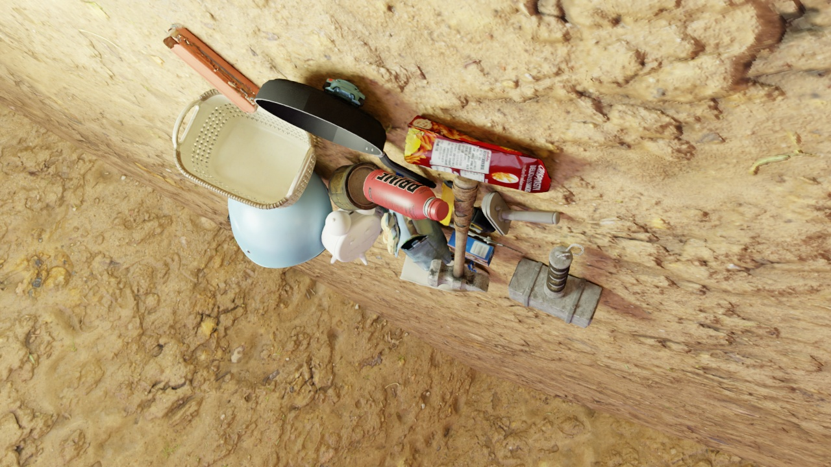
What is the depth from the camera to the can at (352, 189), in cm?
113.3
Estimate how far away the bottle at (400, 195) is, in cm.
103.9
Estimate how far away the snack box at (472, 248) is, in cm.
122.9
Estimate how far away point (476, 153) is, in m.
0.803
